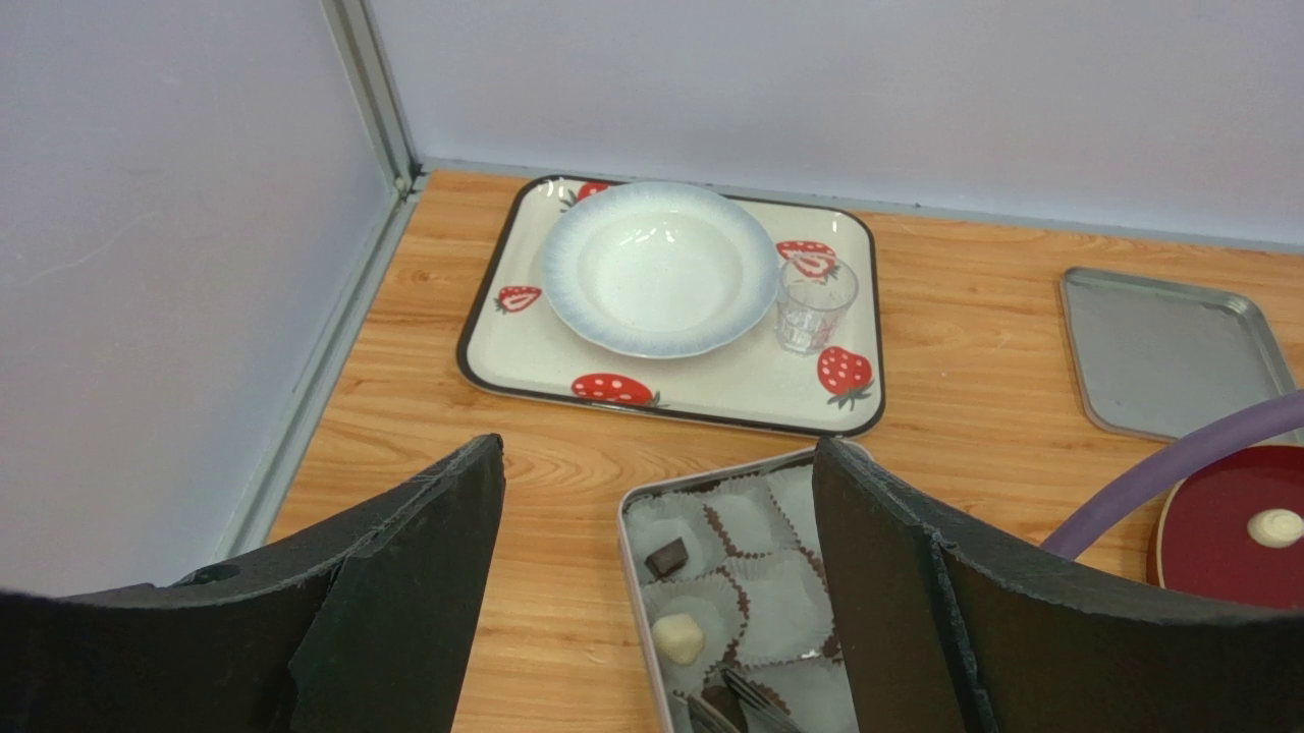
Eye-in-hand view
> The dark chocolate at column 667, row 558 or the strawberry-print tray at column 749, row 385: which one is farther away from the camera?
The strawberry-print tray
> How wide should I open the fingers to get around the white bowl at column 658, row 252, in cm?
About 20.6 centimeters
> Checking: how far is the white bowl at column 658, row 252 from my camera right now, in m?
About 0.618 meters
